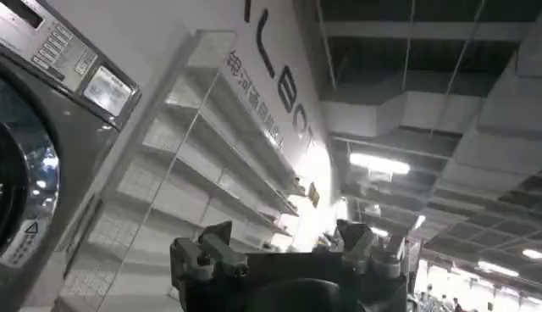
What's farther from the viewpoint: the surface at (x=162, y=55) or the surface at (x=95, y=273)?
surface at (x=162, y=55)
From the camera, how far is the surface at (x=136, y=95) in centimetres?
79.5
Who's closer to the camera, the surface at (x=328, y=107) or the surface at (x=34, y=36)?
surface at (x=34, y=36)
